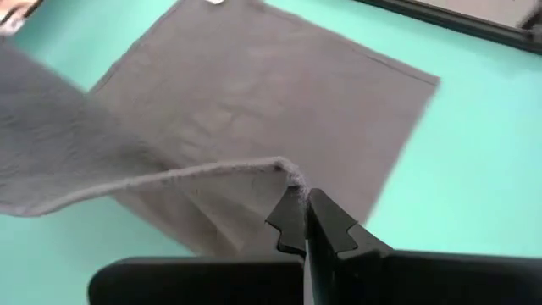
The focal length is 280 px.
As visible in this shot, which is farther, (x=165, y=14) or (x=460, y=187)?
(x=165, y=14)

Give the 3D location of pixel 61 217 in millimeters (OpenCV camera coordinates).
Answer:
(-304, 92, 393)

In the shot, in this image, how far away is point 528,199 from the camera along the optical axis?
327mm

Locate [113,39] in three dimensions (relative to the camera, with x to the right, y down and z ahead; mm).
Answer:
(-287, -206, 492)

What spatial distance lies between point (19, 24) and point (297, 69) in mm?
476

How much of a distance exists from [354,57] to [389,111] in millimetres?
108

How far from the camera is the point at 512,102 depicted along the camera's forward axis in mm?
373

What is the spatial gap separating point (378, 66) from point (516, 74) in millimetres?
189

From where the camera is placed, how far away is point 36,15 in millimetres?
491

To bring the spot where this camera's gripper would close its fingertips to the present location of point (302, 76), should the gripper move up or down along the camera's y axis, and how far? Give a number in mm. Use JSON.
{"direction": "up", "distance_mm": 140}

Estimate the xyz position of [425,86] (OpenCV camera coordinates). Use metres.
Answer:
(0.224, -0.098, 0.399)

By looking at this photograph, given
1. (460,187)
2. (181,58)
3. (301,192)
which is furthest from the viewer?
(181,58)

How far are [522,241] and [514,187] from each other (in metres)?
0.064

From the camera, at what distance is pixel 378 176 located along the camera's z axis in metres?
0.360

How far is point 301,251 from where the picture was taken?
0.201 ft

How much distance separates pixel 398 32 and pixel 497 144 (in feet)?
0.728

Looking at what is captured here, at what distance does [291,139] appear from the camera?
396mm

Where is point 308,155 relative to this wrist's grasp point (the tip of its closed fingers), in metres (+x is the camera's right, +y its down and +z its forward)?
(0.040, -0.016, 0.274)

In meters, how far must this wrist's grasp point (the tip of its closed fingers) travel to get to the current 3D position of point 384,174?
0.287

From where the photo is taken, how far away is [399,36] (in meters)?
0.438

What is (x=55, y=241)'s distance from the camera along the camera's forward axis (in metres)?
0.382

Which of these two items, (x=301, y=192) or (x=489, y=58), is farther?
(x=489, y=58)

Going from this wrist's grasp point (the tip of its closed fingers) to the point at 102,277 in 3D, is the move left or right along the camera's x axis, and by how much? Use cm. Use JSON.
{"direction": "left", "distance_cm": 3.2}

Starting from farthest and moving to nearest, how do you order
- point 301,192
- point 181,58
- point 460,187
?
point 181,58, point 460,187, point 301,192

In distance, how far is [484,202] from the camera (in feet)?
1.090

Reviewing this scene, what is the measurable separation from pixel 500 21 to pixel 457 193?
300 millimetres
